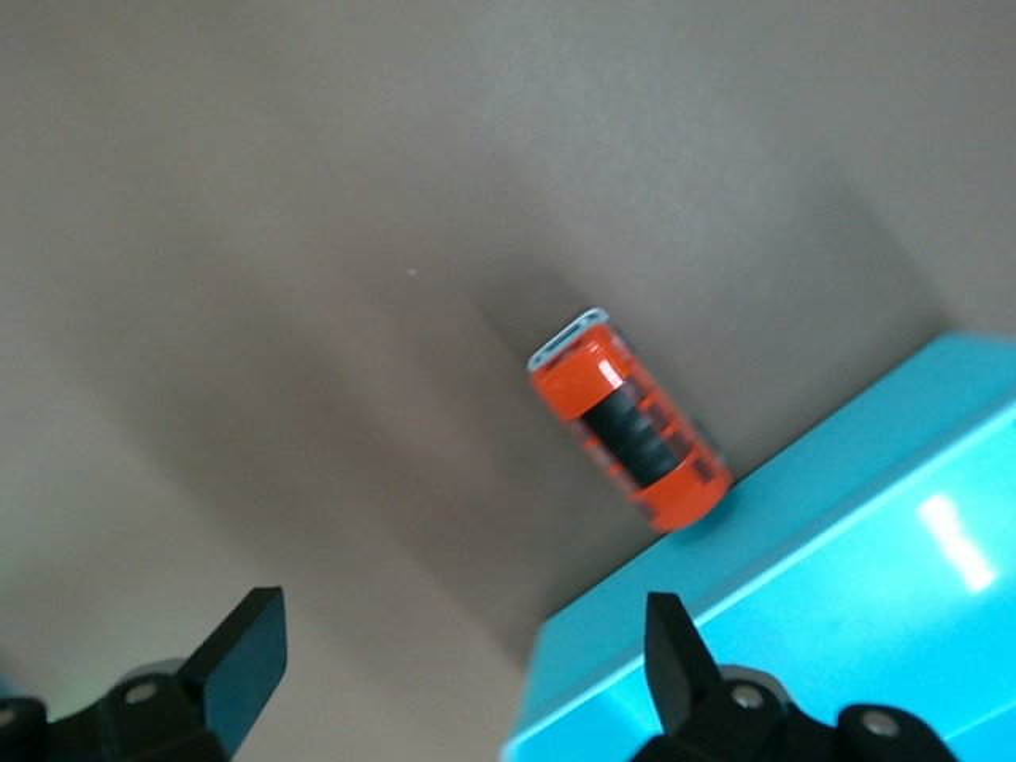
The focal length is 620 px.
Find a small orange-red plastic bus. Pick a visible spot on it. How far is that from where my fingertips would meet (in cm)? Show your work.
Where the fingertips would meet: at (471, 607), depth ≈ 16.4 cm
Small orange-red plastic bus: at (588, 373), depth ≈ 29.3 cm
Ahead = object depth - fingertip depth = 29.3 - 16.4 = 12.9 cm
Right of the fingertips ≈ 4.7 cm
Down from the fingertips ≈ -6.4 cm
Distance = √(ahead² + right² + down²) = √(12.9² + 4.7² + (-6.4)²) = 15.1 cm
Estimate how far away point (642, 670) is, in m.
0.40
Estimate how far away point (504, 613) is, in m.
0.40
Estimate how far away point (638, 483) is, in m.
0.31
